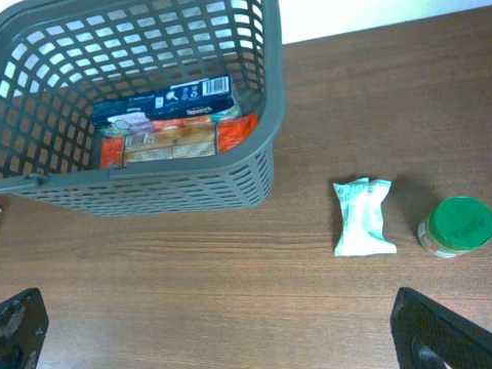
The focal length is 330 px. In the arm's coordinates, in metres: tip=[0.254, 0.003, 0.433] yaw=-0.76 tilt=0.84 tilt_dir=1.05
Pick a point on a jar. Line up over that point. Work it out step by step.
Jar: at (457, 229)
Going straight down, the gripper lands at: (297, 315)
Gap right in the picture: about 0.206 m
Gap up in the picture: about 0.100 m
Picture right, in the arm's axes = (cos(yaw), sin(yaw)) = (cos(-0.76), sin(-0.76)) = (0.725, -0.689)
Picture up, in the arm's axes = (-sin(yaw), cos(yaw)) = (0.689, 0.725)
Move = gap right * picture right + gap up * picture up = 0.206 * (0.725, -0.689) + 0.100 * (0.689, 0.725) = (0.218, -0.069) m
New position = tip + move = (0.254, 0.003) + (0.218, -0.069) = (0.472, -0.066) m
Distance to move = sqrt(0.218^2 + (-0.069)^2) = 0.229 m
Lined up before moving (within 0.02 m)? 0.229 >= 0.02, so no
